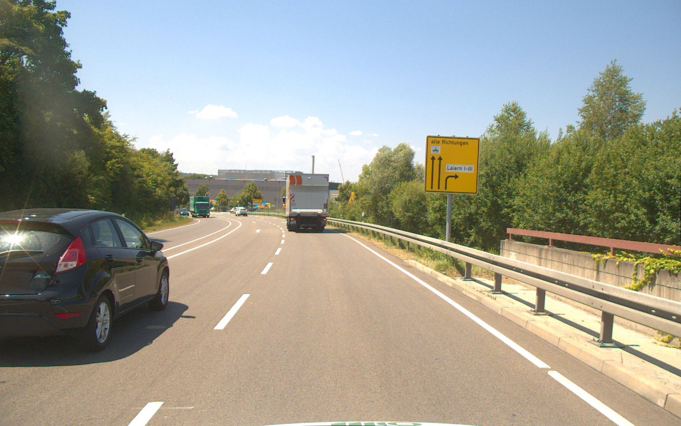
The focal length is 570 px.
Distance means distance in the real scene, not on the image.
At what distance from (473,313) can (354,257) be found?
9803 mm

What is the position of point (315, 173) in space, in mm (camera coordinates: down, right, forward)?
(-2133, -1938, 36005)

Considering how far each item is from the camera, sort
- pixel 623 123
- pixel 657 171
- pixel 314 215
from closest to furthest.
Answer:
pixel 657 171
pixel 623 123
pixel 314 215

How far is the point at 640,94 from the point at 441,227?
2061cm

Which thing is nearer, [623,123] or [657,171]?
[657,171]

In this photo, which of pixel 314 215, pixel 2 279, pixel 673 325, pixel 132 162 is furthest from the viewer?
pixel 132 162

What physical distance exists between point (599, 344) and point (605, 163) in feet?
55.7

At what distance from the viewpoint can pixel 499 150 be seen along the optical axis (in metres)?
34.5

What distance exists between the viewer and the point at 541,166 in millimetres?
30166

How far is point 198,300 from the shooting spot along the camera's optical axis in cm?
954

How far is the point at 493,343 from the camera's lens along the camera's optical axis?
6693 mm

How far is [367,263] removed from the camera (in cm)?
1632

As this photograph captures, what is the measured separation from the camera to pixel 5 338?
4647 millimetres

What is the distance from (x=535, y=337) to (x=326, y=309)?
3273 millimetres

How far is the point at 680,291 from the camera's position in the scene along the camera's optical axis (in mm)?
6822

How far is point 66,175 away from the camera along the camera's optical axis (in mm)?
33698

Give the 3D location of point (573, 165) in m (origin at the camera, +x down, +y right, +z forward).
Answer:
(-1.96, 10.66, 26.87)

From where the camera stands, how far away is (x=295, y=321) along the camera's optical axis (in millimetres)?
7841

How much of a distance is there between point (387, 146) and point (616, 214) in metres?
52.2

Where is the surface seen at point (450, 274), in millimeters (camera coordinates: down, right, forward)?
(1477, 2486, 13611)

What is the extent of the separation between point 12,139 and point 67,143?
3.40 metres

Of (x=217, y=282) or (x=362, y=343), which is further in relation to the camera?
(x=217, y=282)

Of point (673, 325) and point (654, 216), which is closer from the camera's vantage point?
point (673, 325)
